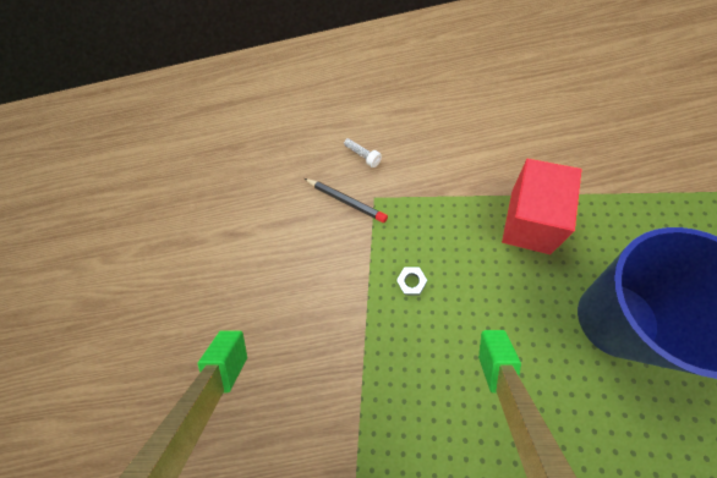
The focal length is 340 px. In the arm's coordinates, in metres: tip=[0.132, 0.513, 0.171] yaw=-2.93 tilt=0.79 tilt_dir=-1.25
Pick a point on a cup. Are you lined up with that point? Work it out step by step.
Cup: pixel (684, 306)
Going straight down, the gripper lands at: (393, 356)
Gap right in the image ~ 0.185 m
Gap up in the image ~ 0.027 m
Image right, in the arm's axes = (cos(yaw), sin(yaw)) = (cos(-2.93), sin(-2.93)) = (-0.978, -0.210)
Image up, in the arm's axes = (-sin(yaw), cos(yaw)) = (0.210, -0.978)
Move = gap right * image right + gap up * image up = 0.185 * (-0.978, -0.210) + 0.027 * (0.210, -0.978) = (-0.175, -0.065) m
New position = tip + move = (0.132, 0.513) + (-0.175, -0.065) = (-0.043, 0.448) m
Distance to move = sqrt((-0.175)**2 + (-0.065)**2) = 0.187 m
Lined up (within 0.02 m)? 0.187 >= 0.02, so no
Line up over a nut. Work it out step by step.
Nut: pixel (408, 274)
Going straight down, the gripper lands at: (393, 356)
Gap right in the image ~ 0.013 m
Gap up in the image ~ 0.060 m
Image right, in the arm's axes = (cos(yaw), sin(yaw)) = (cos(-2.93), sin(-2.93)) = (-0.978, -0.210)
Image up, in the arm's axes = (-sin(yaw), cos(yaw)) = (0.210, -0.978)
Move = gap right * image right + gap up * image up = 0.013 * (-0.978, -0.210) + 0.060 * (0.210, -0.978) = (0.000, -0.061) m
New position = tip + move = (0.132, 0.513) + (0.000, -0.061) = (0.132, 0.452) m
Distance to move = sqrt(0.000**2 + (-0.061)**2) = 0.061 m
Lined up already (within 0.02 m)? 0.061 >= 0.02, so no
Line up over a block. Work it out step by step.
Block: pixel (542, 207)
Going straight down, the gripper lands at: (393, 356)
Gap right in the image ~ 0.106 m
Gap up in the image ~ 0.090 m
Image right, in the arm's axes = (cos(yaw), sin(yaw)) = (cos(-2.93), sin(-2.93)) = (-0.978, -0.210)
Image up, in the arm's axes = (-sin(yaw), cos(yaw)) = (0.210, -0.978)
Move = gap right * image right + gap up * image up = 0.106 * (-0.978, -0.210) + 0.090 * (0.210, -0.978) = (-0.085, -0.110) m
New position = tip + move = (0.132, 0.513) + (-0.085, -0.110) = (0.047, 0.403) m
Distance to move = sqrt((-0.085)**2 + (-0.110)**2) = 0.139 m
Lined up already (within 0.02 m)? 0.139 >= 0.02, so no
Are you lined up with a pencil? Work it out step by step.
Pencil: pixel (349, 201)
Going straight down, the gripper lands at: (393, 356)
Gap right in the image ~ -0.036 m
Gap up in the image ~ 0.126 m
Image right, in the arm's axes = (cos(yaw), sin(yaw)) = (cos(-2.93), sin(-2.93)) = (-0.978, -0.210)
Image up, in the arm's axes = (-sin(yaw), cos(yaw)) = (0.210, -0.978)
Move = gap right * image right + gap up * image up = -0.036 * (-0.978, -0.210) + 0.126 * (0.210, -0.978) = (0.062, -0.116) m
New position = tip + move = (0.132, 0.513) + (0.062, -0.116) = (0.194, 0.397) m
Distance to move = sqrt(0.062**2 + (-0.116)**2) = 0.132 m
Lined up (within 0.02 m)? 0.132 >= 0.02, so no
